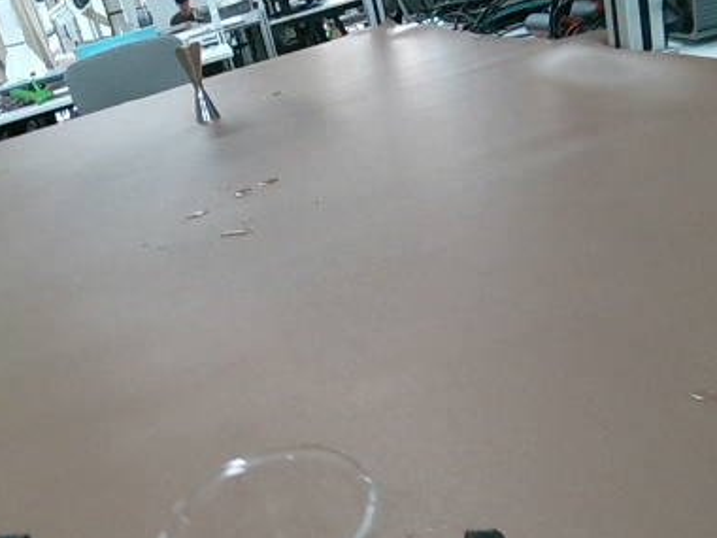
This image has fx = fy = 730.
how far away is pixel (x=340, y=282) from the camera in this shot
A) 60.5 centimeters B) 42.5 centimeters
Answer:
B
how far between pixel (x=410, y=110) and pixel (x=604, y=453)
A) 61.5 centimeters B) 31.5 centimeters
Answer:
A
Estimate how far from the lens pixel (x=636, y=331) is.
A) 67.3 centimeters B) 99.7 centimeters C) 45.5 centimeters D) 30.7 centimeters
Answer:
D
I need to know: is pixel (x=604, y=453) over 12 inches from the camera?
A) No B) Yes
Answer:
A
